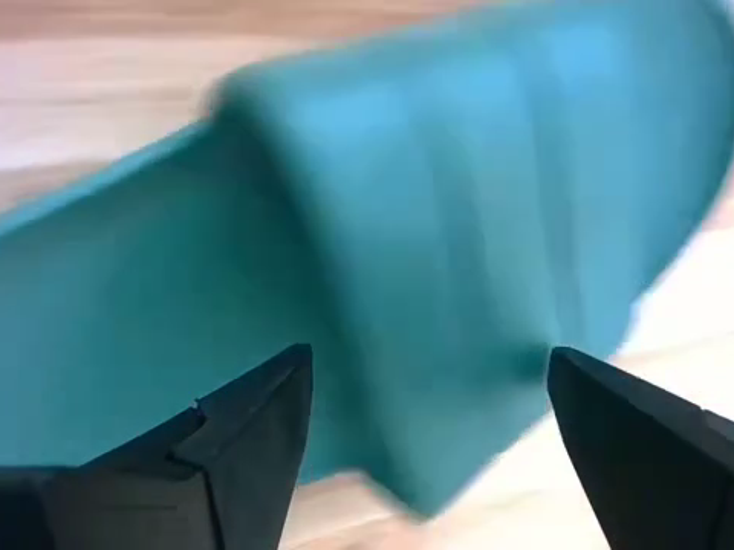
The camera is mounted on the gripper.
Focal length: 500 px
[request] Is the distance from the camera to pixel (165,115) smaller than the distance from the camera to pixel (733,448)?
[reply] nope
[request] Depth of pixel (64,158) from the viewer? A rough figure will do.
[reply] 13 centimeters
[request] Quick one: depth of pixel (45,486)? A rough figure will do.
[reply] 4 centimeters
